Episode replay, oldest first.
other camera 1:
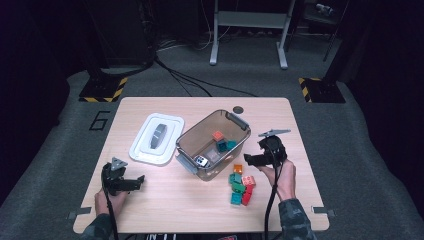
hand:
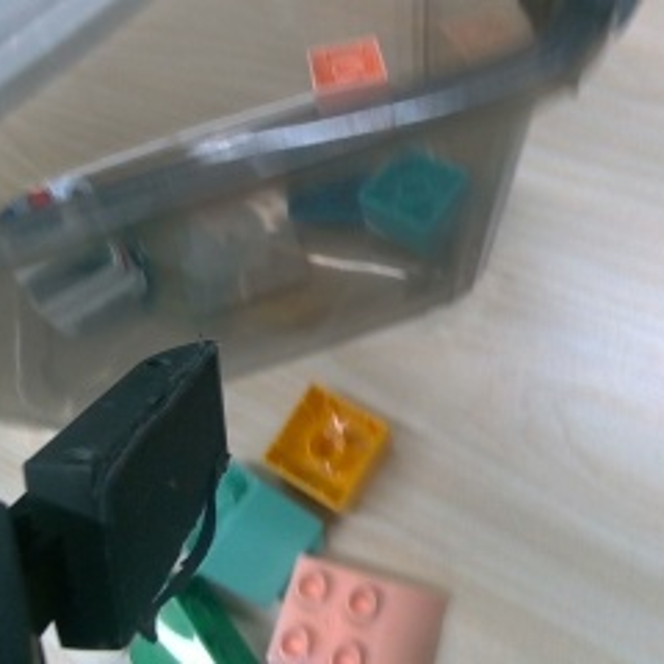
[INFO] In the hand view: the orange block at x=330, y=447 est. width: 33 mm
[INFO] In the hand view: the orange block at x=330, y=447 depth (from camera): 204 mm
